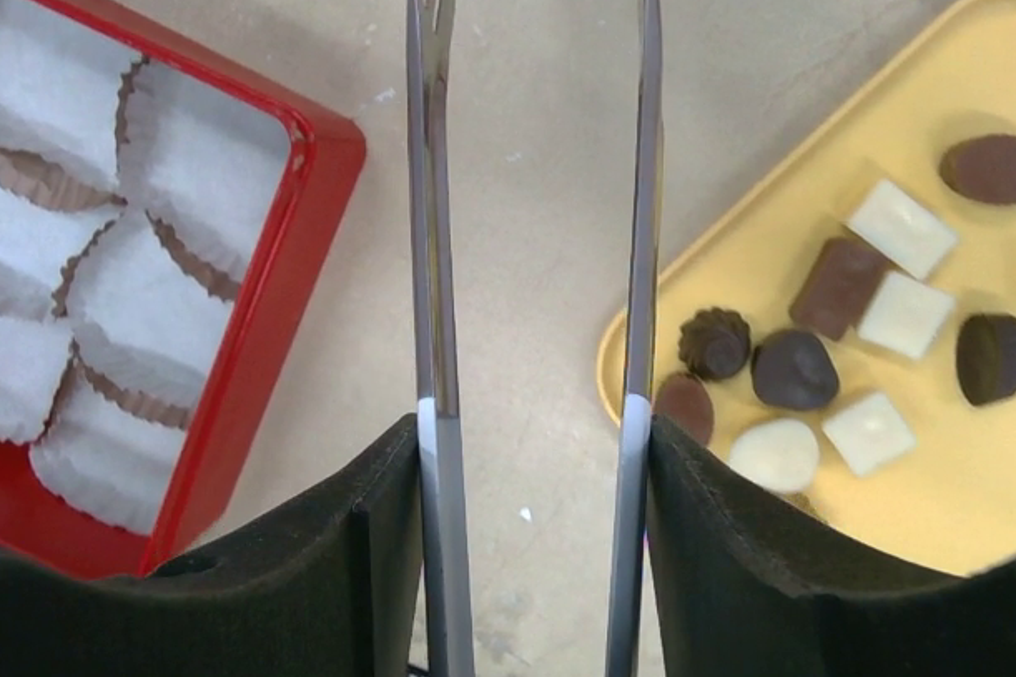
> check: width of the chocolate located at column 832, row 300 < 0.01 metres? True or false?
false
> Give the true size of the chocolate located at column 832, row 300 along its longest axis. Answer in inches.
around 1.5 inches
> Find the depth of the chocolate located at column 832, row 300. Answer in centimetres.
The chocolate located at column 832, row 300 sits about 26.8 centimetres away.
